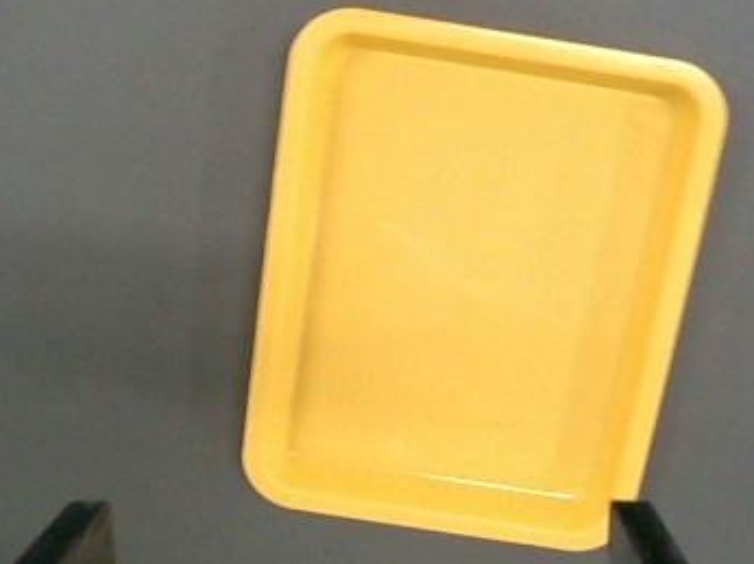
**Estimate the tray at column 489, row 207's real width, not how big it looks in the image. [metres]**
Just about 0.265 m.

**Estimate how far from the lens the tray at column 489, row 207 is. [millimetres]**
548 mm or so.

